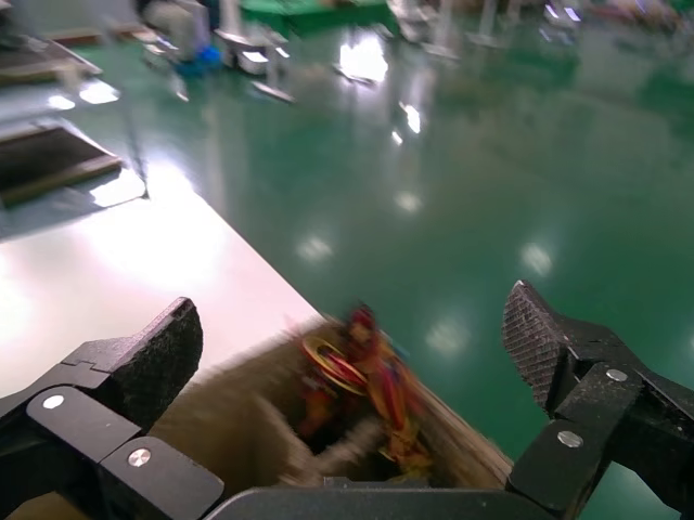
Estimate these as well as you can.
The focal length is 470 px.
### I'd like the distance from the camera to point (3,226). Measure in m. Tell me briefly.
It's 1.35 m away.

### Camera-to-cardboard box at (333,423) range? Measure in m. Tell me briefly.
Around 0.40 m.

